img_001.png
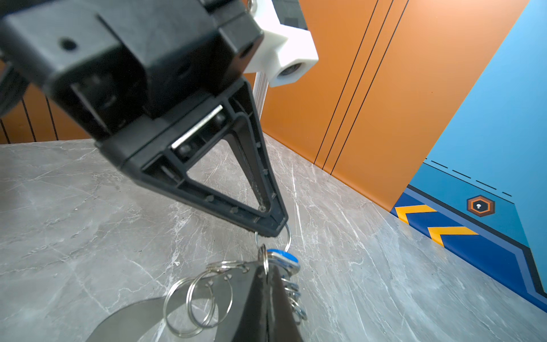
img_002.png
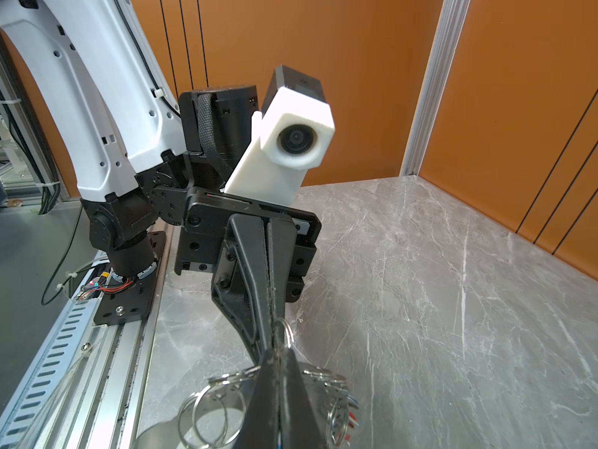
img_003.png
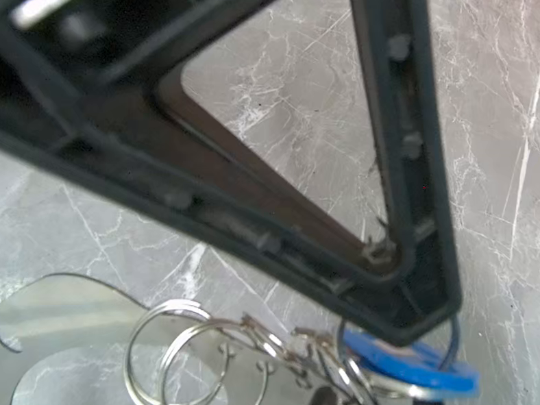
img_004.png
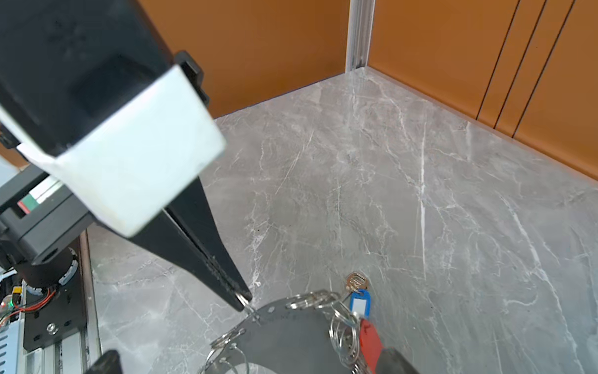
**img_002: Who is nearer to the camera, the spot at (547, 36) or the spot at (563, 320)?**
spot at (563, 320)

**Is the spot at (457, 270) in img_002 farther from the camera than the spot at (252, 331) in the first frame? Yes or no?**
yes

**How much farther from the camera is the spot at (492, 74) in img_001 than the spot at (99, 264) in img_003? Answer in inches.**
4.3

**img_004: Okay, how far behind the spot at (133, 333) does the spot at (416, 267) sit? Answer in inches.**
3.0

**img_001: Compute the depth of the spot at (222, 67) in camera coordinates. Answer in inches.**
2.9

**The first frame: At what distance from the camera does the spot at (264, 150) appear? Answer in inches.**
4.2

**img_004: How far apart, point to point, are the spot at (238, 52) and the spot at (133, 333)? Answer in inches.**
22.9

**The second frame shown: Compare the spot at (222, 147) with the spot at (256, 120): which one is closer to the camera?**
spot at (256, 120)

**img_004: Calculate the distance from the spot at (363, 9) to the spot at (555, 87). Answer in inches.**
17.2

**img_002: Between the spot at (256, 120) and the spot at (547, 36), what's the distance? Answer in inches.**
26.6

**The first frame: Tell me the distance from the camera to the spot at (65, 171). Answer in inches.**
13.8

